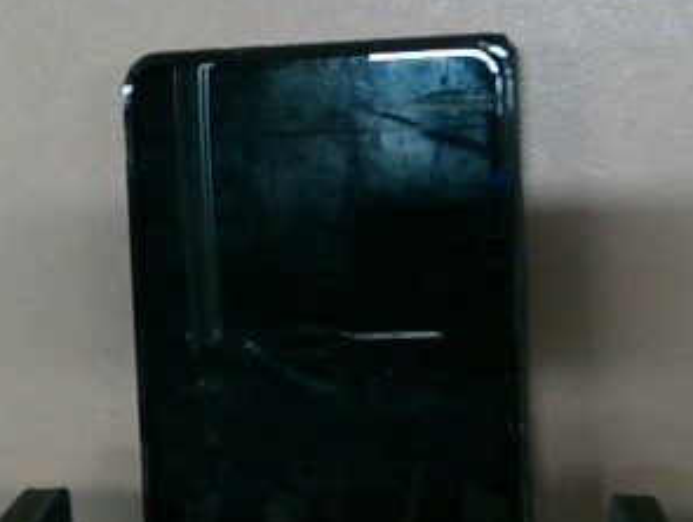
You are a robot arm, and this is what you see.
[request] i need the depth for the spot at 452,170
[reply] Estimated at 0.150 meters.
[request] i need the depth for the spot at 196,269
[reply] Estimated at 0.163 meters.
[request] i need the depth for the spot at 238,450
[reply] Estimated at 0.167 meters.
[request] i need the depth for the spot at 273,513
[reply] Estimated at 0.167 meters.
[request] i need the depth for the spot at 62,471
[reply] Estimated at 0.187 meters.
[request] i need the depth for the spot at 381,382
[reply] Estimated at 0.159 meters.
